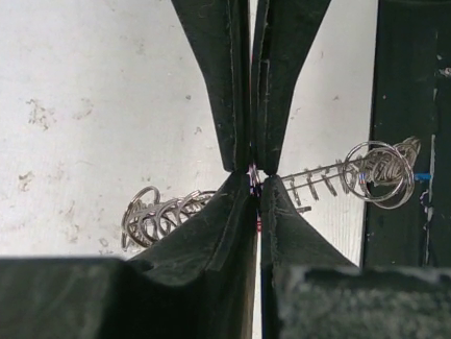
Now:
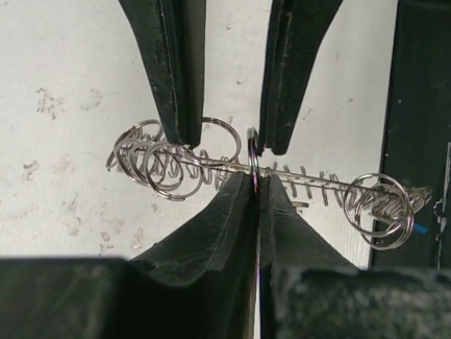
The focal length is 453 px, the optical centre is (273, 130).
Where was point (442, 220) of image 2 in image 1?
[429, 210]
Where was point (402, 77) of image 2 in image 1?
[385, 73]
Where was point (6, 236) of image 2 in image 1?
[6, 247]
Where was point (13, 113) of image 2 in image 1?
[4, 125]
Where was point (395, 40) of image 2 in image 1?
[377, 37]
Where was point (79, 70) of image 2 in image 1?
[69, 80]
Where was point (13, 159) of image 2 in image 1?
[7, 170]
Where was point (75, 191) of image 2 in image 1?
[71, 199]
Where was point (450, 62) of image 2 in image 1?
[431, 56]
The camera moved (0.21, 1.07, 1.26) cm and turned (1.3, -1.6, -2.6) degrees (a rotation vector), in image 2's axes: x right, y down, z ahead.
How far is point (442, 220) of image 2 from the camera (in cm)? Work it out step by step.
Same point in image 1: (429, 210)
Lens distortion: small
With the camera's turn undone = (429, 210) rotated by (-1.3, 1.6, 2.6) degrees = (440, 229)
Parallax in y = 229 - 220 = 9 px, too small to triangulate
Depth ≈ 43.8 cm
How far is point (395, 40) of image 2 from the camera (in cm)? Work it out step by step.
Same point in image 1: (377, 37)
Lens distortion: small
With the camera's turn undone = (377, 37) rotated by (-1.3, 1.6, 2.6) degrees = (394, 52)
Parallax in y = 52 - 40 = 12 px
Pixels from centre = 52 - 130 = -78 px
Depth = (focal length * move down - pixels from centre * move ahead) / parallax = (453 * 1.07 - (-78) * 1.26) / 12 = (484.71 - (-98.28)) / 12 = 582.99 / 12 = 48.6 cm
